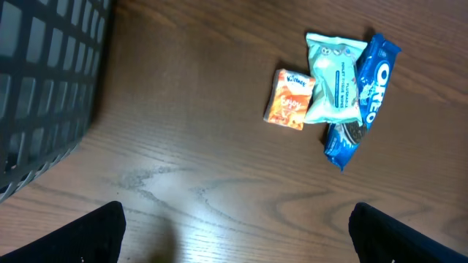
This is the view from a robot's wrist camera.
**Should the TCP slide left or right to align with the Oreo packet at (x=376, y=63)?**
right

**Report the horizontal and vertical correction that brings the gripper in line with the teal packet at (x=335, y=52). Report lengths in millimetres. A rough figure will do.**
right by 130 millimeters; up by 30 millimeters

**if the hand moves 200 millimeters straight ahead, does it still fall short of the Oreo packet at (x=376, y=63)**
yes

